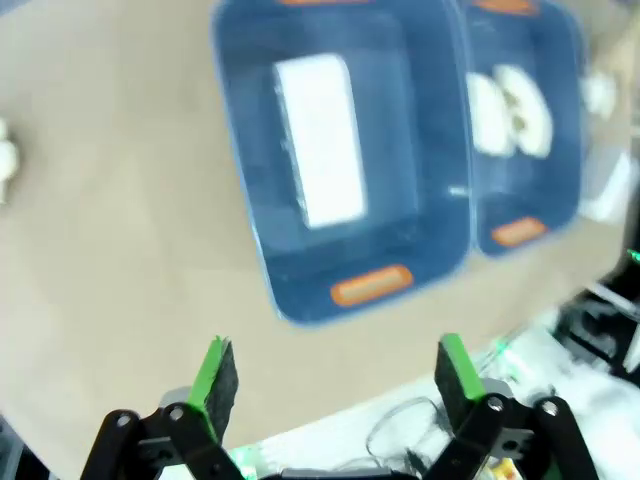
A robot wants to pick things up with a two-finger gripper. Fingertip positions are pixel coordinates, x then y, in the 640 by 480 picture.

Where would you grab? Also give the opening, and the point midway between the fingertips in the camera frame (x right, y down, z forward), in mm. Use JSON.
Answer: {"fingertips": [[267, 149], [358, 142]], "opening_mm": 80, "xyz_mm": [-4, -84, 296]}

